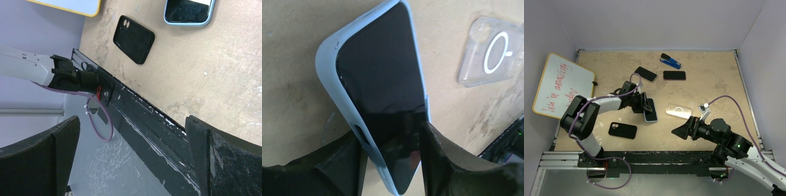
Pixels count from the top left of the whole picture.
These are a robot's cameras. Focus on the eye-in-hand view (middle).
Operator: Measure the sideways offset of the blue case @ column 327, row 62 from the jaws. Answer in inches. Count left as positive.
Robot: 1.0
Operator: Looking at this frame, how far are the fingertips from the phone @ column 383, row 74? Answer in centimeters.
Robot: 5.5
